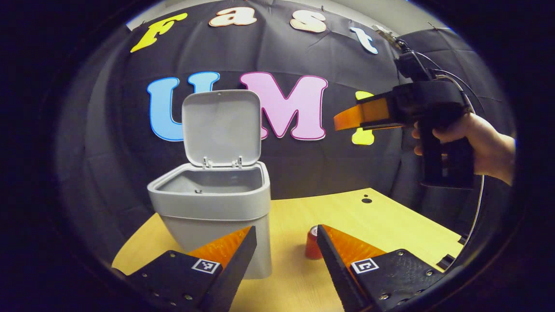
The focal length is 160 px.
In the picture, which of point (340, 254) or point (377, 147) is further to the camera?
point (377, 147)

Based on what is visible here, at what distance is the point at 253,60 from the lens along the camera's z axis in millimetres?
516

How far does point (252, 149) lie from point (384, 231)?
55.3 centimetres

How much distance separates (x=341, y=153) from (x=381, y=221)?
0.39 metres

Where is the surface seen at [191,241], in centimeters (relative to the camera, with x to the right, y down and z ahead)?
(-15.2, 16.8, 19.8)

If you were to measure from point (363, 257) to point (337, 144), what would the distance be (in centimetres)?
64.0

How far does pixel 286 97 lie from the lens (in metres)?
0.57

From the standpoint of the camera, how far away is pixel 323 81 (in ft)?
1.86

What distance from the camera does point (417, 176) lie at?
645mm

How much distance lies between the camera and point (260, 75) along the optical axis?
53.2 cm

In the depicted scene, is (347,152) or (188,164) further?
(347,152)

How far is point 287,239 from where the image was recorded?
1.408ft

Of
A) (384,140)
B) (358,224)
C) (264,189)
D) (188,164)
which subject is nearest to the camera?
(264,189)

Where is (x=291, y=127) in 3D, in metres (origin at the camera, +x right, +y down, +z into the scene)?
(0.056, -0.130, 0.603)

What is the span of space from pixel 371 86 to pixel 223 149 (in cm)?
76.3

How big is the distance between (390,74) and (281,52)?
2.174ft

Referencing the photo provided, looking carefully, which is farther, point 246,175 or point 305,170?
point 305,170

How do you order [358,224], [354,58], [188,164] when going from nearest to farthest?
1. [188,164]
2. [358,224]
3. [354,58]

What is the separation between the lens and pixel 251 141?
1.197ft

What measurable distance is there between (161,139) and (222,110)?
422 millimetres

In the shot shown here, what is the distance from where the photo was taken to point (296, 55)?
0.53 metres

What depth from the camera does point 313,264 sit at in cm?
30.7

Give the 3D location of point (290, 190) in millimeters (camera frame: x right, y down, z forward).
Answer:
(58, 184, 697)
